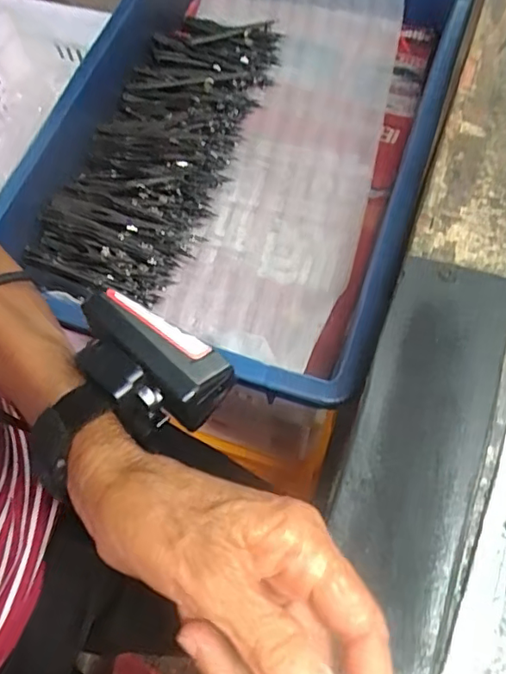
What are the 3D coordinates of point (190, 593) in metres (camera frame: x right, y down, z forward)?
(-0.020, 0.083, 0.181)

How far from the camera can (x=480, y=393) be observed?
0.273 metres

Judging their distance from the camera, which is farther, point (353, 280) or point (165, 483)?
point (353, 280)

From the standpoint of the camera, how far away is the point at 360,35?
50.5 centimetres

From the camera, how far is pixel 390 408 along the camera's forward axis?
27.8 cm

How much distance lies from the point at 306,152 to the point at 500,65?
159 mm

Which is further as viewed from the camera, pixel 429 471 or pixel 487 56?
pixel 487 56

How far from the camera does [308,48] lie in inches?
20.53

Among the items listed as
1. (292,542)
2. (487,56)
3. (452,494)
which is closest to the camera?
(292,542)

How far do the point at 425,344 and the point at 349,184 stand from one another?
0.220m

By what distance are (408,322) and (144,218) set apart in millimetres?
216

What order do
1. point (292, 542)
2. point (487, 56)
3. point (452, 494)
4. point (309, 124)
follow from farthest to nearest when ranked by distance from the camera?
1. point (309, 124)
2. point (487, 56)
3. point (452, 494)
4. point (292, 542)

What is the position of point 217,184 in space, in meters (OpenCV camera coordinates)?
(-0.029, -0.125, 0.458)

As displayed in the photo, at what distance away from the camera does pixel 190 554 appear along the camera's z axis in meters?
0.182

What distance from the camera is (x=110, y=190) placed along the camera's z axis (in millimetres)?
435

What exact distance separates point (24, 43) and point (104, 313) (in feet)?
1.707

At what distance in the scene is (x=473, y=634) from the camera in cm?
24.6

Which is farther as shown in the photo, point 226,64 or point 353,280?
point 226,64

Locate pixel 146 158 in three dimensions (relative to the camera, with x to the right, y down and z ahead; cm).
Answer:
(-8.7, -14.6, 45.3)

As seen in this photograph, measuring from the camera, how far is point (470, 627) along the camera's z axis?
0.813 feet

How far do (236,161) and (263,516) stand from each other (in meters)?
0.351

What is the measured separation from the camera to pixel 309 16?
0.527m

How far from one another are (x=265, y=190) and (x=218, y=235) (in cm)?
5.7
